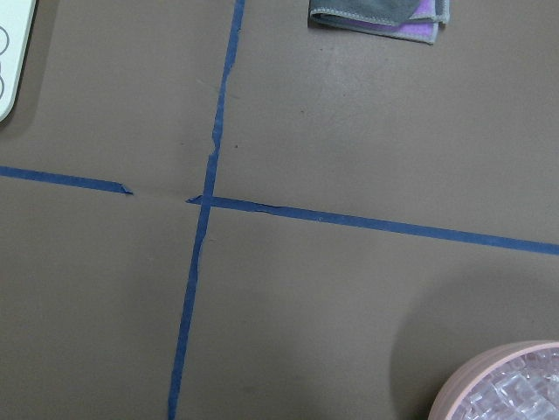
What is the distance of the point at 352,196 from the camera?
395 millimetres

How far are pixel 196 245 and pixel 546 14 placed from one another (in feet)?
1.384

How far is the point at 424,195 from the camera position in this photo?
1.293 ft

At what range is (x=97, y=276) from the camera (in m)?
0.393

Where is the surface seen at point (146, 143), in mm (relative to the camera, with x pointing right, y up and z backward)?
(-134, 65, -403)

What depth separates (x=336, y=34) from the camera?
16.08 inches

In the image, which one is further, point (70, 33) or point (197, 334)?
point (70, 33)

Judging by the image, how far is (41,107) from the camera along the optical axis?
1.337 feet

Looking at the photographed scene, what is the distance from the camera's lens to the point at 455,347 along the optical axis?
15.02 inches

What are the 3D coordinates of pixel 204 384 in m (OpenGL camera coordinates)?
(-0.072, -0.167, -0.383)

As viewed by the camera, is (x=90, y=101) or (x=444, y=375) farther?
(x=90, y=101)

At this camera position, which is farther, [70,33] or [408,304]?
[70,33]

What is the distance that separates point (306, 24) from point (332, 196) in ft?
0.582

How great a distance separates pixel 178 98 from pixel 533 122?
0.353m

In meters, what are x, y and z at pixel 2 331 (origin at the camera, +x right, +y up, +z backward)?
(-0.270, -0.119, -0.390)

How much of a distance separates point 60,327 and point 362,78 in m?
0.384

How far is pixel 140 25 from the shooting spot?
16.26 inches

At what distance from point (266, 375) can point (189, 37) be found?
343 millimetres

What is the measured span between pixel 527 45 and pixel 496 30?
0.035m

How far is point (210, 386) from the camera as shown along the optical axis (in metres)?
0.383

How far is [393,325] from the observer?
38.5 centimetres
